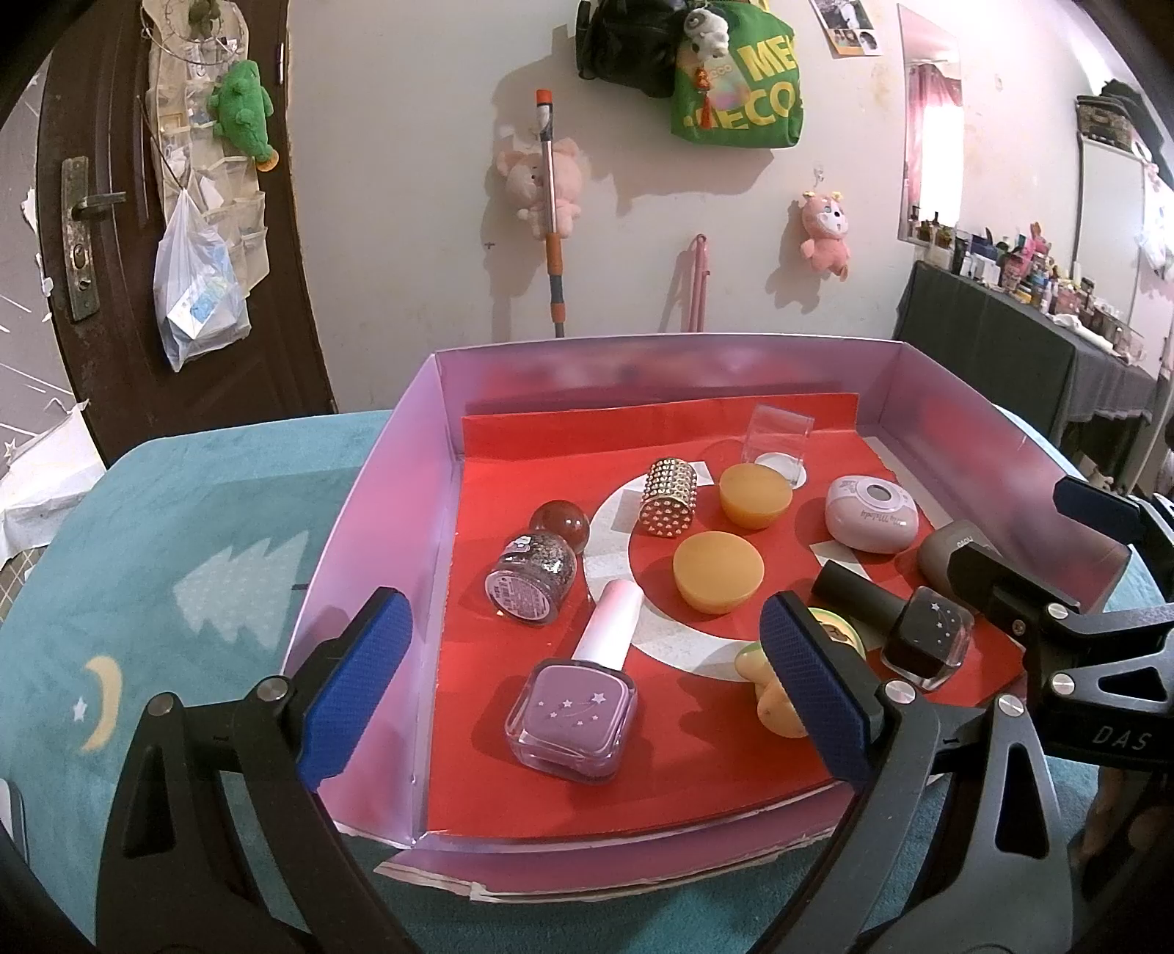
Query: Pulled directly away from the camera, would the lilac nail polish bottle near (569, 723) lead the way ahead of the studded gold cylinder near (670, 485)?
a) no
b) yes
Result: a)
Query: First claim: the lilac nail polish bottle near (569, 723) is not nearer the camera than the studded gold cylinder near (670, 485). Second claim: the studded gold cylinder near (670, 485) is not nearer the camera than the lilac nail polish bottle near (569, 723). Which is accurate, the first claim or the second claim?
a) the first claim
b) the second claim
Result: b)
